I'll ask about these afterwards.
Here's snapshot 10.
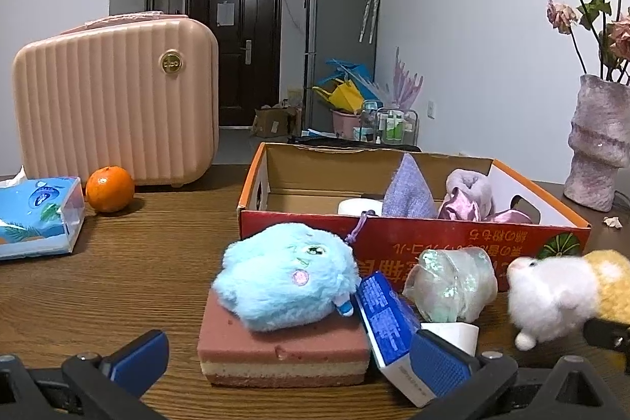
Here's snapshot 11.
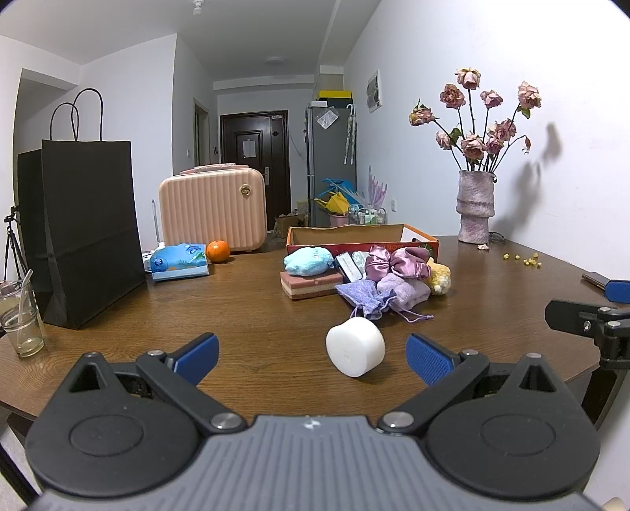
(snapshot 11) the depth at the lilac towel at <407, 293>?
16.6 inches

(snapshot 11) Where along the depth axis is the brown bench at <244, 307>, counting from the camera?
18.9 inches

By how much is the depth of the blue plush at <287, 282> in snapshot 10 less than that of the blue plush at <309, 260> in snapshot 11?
12.0 inches

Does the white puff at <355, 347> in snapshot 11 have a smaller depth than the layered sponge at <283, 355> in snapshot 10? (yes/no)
No

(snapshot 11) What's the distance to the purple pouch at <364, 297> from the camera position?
16.4 inches

